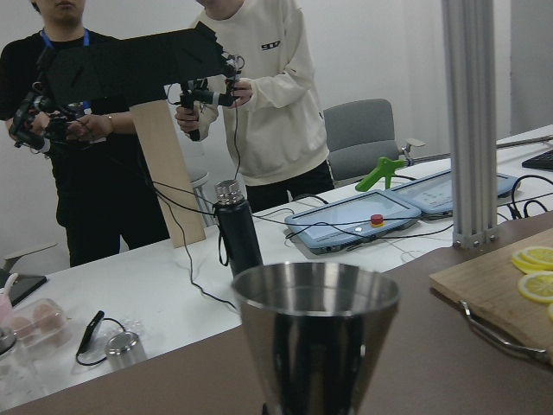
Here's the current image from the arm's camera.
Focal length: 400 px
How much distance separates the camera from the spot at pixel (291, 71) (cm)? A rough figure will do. About 137cm
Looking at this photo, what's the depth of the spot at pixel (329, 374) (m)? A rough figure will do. About 0.20m
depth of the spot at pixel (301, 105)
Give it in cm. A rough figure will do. About 142cm
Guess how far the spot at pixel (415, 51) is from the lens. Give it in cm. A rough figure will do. About 270cm
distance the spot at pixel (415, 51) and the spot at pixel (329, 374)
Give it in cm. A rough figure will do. About 290cm
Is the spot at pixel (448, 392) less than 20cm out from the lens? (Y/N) N
